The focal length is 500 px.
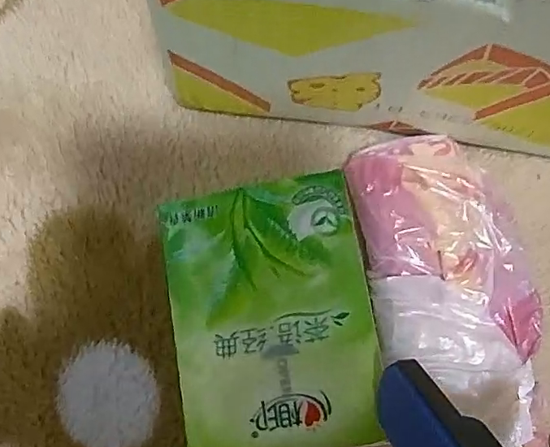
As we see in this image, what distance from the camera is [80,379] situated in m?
0.141

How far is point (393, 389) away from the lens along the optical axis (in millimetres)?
107

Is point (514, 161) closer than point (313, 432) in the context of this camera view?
No

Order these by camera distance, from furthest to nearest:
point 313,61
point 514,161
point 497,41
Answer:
point 514,161 > point 313,61 > point 497,41

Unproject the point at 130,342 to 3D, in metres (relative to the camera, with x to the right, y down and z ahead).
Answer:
(-0.043, 0.037, 0.146)

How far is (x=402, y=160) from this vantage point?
153 mm

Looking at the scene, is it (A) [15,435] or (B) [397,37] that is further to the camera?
(A) [15,435]

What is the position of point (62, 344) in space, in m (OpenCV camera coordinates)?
(-0.065, 0.038, 0.144)

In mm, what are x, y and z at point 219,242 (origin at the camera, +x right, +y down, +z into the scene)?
(-14, 5, 129)

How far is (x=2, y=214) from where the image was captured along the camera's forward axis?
0.506 ft

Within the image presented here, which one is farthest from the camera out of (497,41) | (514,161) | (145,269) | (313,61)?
(514,161)

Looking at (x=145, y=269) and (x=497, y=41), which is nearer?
(x=497, y=41)

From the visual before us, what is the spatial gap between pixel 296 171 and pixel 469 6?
0.084 m

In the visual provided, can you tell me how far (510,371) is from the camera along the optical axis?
134 mm

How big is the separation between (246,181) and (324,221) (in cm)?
4.2

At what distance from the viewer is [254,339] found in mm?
121

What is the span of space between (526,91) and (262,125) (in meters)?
0.088

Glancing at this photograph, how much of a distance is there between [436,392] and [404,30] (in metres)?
0.079

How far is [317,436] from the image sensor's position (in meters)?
0.114

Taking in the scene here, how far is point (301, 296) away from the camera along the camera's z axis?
0.124 metres

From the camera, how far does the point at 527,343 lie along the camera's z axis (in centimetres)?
14.1

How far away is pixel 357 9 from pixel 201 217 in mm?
66

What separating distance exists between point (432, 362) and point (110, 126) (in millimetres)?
129
